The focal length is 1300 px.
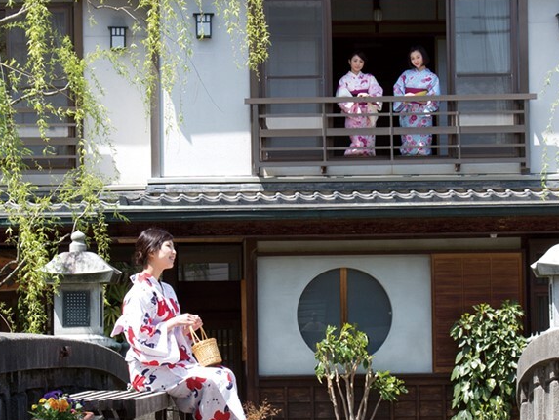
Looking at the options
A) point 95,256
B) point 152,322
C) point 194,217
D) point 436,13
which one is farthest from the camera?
point 436,13

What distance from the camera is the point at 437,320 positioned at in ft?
53.7

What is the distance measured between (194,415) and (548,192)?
268 inches

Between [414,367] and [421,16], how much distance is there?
5147 mm

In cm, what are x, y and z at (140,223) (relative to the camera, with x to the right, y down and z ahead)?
(-163, 16, 1529)

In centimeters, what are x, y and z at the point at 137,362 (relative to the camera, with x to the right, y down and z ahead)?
(-103, 111, 937)

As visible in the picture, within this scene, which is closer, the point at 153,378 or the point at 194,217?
the point at 153,378

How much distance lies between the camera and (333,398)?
52.1 ft

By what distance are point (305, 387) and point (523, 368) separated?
5384mm

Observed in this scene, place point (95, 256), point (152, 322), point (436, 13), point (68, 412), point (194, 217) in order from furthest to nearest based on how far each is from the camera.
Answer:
point (436, 13) → point (194, 217) → point (95, 256) → point (152, 322) → point (68, 412)

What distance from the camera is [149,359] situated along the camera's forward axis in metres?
9.38

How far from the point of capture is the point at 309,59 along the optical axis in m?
16.9

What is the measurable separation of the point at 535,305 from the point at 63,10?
703 cm

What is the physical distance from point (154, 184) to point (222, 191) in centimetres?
107

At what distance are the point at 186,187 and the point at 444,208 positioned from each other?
3448 millimetres

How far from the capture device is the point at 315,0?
55.0 feet

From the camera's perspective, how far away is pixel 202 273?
16895mm

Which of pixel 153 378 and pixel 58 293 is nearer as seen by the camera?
pixel 153 378

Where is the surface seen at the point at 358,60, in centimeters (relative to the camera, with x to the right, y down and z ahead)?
(102, -193, 1691)

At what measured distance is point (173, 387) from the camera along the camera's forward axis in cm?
947

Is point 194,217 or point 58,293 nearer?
point 58,293

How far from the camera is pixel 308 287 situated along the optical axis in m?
16.6

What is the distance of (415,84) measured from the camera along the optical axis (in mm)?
16840
